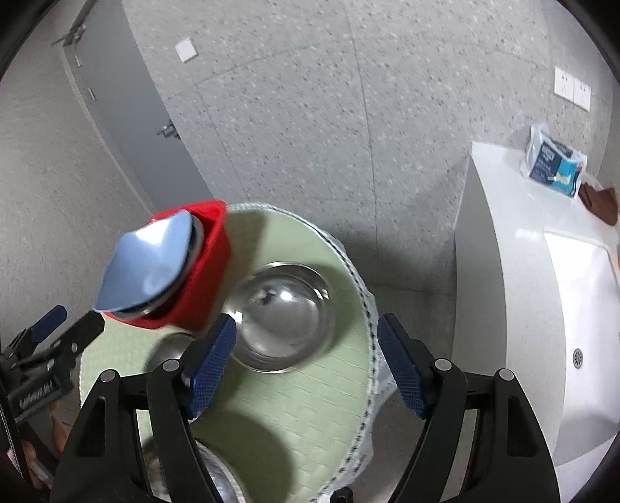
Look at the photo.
> How do the steel bowl at pixel column 283, row 313 and the white counter at pixel column 503, row 271 compare, which is closer to the camera?
the steel bowl
> what depth is the blue plate at pixel column 150, row 267 at
33.6 cm
> In this picture, how far from the camera is the spot at column 479, row 295?
43.6 cm
> is the spot at column 376, row 396 behind the spot at column 368, row 100 depth-wise
no
> Is the spot at column 148, row 197 at a shallower depth than the spot at column 443, row 428?
no
> Depth reading at the spot at column 350, row 300?
27.9 cm
> Range to the spot at column 159, row 98?
82.4 cm
